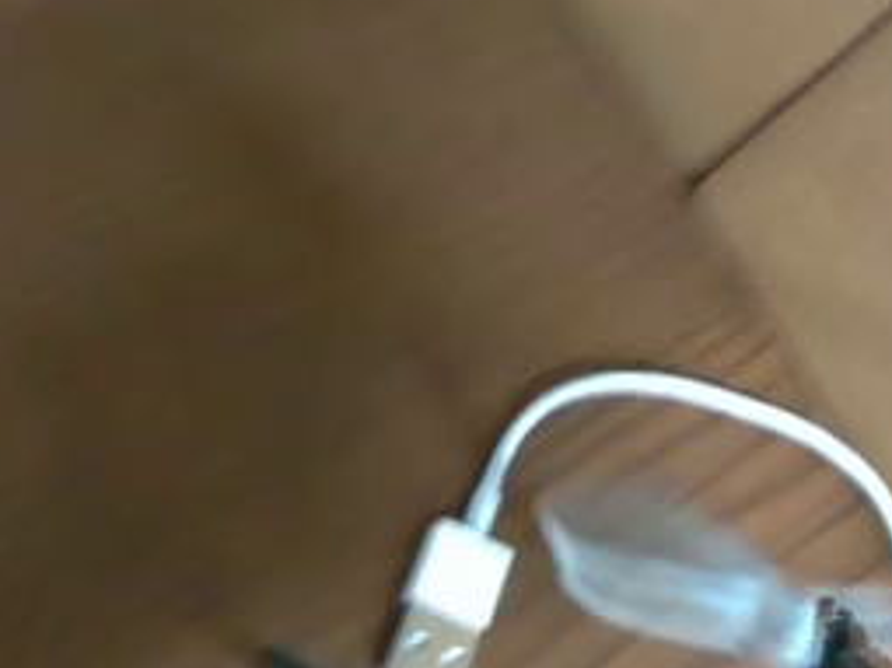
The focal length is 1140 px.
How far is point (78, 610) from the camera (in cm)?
15.4
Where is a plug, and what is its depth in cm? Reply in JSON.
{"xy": [463, 561], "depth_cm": 17.6}
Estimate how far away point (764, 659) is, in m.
0.195
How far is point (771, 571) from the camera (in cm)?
20.0
